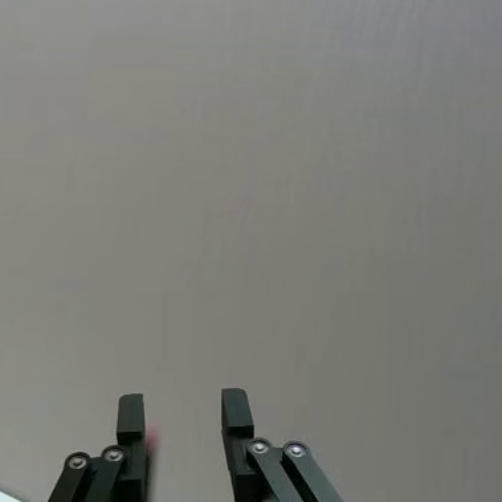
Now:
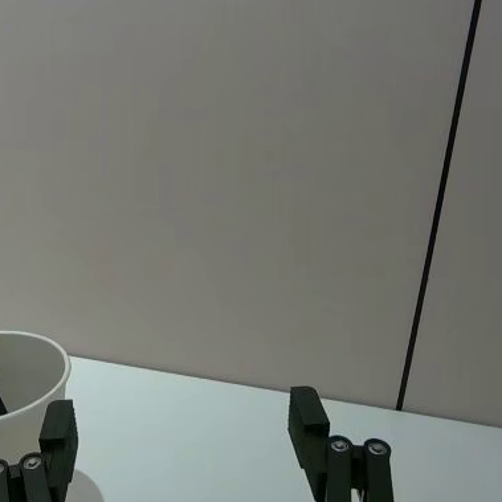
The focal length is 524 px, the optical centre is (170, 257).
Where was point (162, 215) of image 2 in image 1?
[324, 409]
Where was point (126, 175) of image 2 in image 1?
[288, 346]
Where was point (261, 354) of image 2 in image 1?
out of view
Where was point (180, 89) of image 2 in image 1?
[394, 258]
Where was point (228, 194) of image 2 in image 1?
[429, 405]
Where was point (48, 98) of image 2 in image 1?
[211, 230]
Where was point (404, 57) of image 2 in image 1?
out of view
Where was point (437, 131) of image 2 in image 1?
out of view
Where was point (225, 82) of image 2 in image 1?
[460, 264]
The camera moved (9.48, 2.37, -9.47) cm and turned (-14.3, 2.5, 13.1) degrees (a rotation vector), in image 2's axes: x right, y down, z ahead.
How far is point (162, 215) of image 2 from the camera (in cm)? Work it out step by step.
Same point in image 1: (324, 409)
Lens distortion: small
Corrected for the turn = (324, 409) rotated by (14.3, -2.5, -13.1) degrees = (310, 240)
Parallax in x = 310 - 162 = 148 px
Pixels from centre = 310 - 170 = 140 px
Depth = (focal length · move right - pixels from centre · move ahead) / parallax = (524 · 9.48 - 140 · (-9.47)) / 148 = (4967.52 - (-1325.8)) / 148 = 6293.32 / 148 = 42.5 cm
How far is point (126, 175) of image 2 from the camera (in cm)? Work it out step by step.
Same point in image 1: (288, 346)
Lens distortion: small
Corrected for the turn = (288, 346) rotated by (14.3, -2.5, -13.1) degrees = (266, 189)
Parallax in x = 266 - 126 = 140 px
Pixels from centre = 266 - 170 = 96 px
Depth = (focal length · move right - pixels from centre · move ahead) / parallax = (524 · 9.48 - 96 · (-9.47)) / 140 = (4967.52 - (-909.12)) / 140 = 5876.64 / 140 = 42.0 cm
